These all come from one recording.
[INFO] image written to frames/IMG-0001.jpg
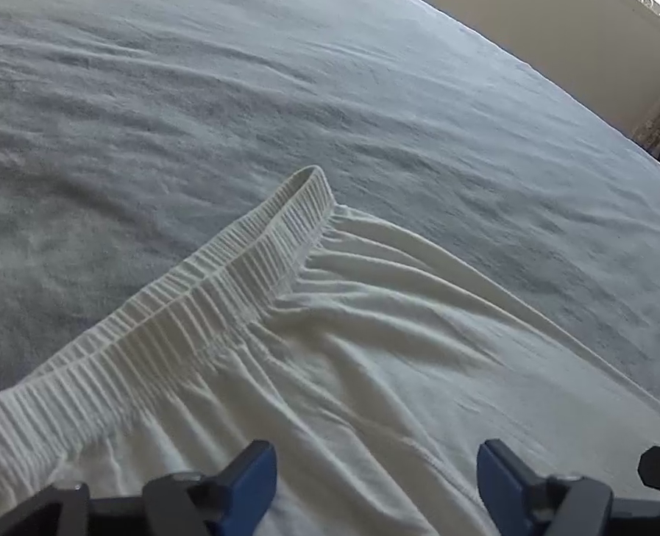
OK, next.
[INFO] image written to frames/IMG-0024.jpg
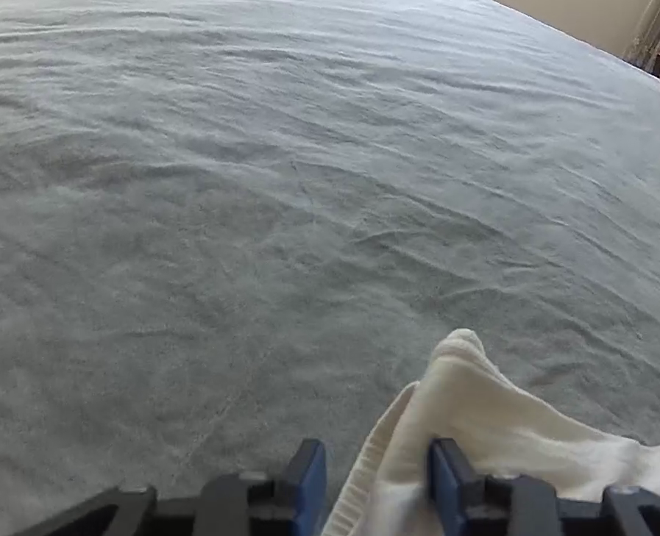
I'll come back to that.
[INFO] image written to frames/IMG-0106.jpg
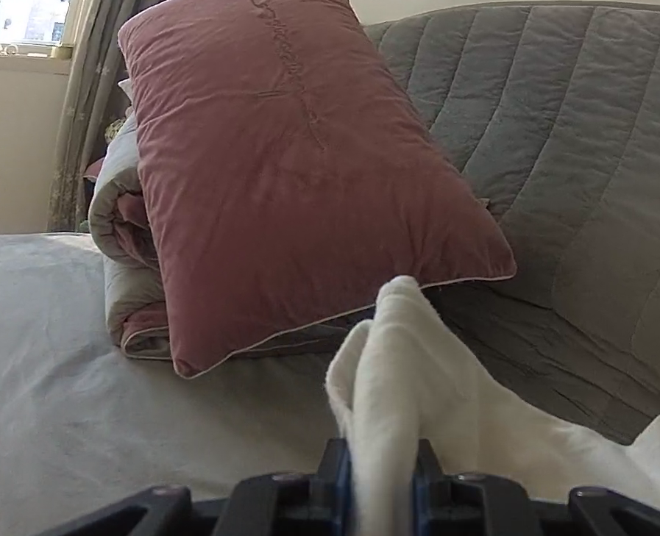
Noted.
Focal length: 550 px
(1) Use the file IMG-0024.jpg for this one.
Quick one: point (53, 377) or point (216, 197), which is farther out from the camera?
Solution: point (216, 197)
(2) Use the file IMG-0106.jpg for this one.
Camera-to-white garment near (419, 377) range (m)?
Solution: 0.16 metres
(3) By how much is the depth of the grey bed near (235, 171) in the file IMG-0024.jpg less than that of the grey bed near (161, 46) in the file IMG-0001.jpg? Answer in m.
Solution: 0.07 metres
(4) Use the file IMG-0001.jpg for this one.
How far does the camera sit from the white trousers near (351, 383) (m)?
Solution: 0.21 metres
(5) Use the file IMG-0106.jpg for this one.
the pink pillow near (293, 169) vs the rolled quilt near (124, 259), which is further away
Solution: the rolled quilt
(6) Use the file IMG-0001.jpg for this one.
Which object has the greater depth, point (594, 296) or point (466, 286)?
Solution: point (594, 296)
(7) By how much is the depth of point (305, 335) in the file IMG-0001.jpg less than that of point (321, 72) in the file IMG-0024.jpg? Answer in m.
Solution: 0.26 metres
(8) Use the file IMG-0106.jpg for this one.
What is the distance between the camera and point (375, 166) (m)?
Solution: 0.61 metres
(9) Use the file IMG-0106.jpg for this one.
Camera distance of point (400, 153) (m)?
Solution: 0.62 metres
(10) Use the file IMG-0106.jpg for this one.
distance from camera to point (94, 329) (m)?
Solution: 0.78 metres
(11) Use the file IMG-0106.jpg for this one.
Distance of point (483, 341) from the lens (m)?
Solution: 0.80 metres
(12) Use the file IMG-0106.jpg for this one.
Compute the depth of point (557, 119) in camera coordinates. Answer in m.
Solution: 0.79 metres
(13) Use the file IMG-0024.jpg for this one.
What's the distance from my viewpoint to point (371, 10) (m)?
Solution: 0.76 metres
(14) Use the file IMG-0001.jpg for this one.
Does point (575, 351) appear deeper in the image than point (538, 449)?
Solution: yep
